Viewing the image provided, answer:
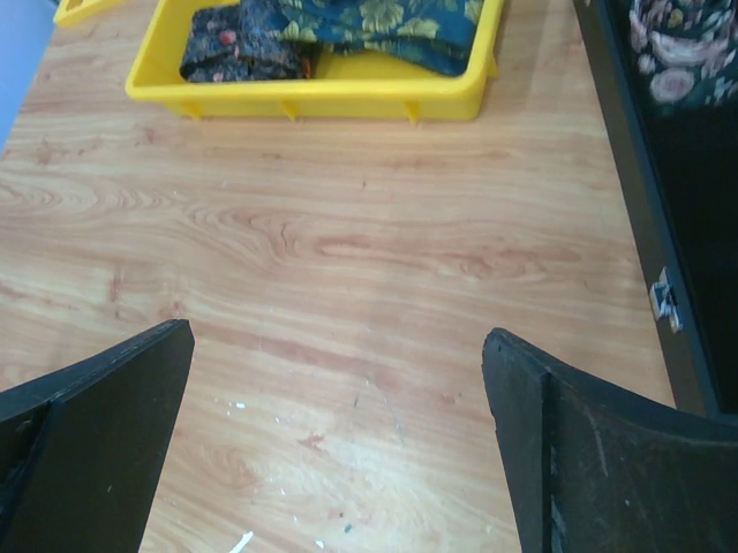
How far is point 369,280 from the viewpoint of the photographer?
0.402m

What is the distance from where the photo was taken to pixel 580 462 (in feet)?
0.281

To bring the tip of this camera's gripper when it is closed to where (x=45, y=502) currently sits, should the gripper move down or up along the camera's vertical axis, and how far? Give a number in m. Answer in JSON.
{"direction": "down", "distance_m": 0.020}

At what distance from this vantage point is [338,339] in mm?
397

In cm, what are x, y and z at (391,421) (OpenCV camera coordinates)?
(1.6, 10.6, 36.2)

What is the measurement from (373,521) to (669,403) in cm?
20.7

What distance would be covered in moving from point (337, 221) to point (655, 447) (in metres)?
0.377

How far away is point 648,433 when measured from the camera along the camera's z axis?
0.226ft

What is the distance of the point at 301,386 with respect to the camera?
397 mm

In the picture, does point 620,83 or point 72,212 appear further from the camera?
point 72,212

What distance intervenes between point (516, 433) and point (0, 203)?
0.751m

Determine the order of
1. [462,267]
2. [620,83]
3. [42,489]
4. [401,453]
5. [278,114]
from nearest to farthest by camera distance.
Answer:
1. [42,489]
2. [620,83]
3. [401,453]
4. [462,267]
5. [278,114]

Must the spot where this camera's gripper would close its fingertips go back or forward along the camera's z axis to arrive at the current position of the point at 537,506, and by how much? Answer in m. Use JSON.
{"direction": "back", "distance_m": 0.044}

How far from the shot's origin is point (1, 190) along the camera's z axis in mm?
645

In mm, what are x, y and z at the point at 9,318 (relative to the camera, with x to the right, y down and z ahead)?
(-421, 49, 562)

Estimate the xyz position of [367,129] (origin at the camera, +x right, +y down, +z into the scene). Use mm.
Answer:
(-2, -133, 446)

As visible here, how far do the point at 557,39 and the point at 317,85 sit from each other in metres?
0.198

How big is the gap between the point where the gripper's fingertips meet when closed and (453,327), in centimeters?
22.8

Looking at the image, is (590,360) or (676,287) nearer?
(676,287)

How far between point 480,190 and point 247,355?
0.237 meters

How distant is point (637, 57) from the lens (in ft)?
0.980

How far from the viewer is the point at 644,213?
0.290 m

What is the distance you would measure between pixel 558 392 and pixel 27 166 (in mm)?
752

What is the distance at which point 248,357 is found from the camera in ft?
1.389

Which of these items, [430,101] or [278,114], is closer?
[430,101]

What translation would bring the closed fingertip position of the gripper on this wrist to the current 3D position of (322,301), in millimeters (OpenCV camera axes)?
(-29, 3, 263)

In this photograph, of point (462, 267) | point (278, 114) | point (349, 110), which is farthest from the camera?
point (278, 114)
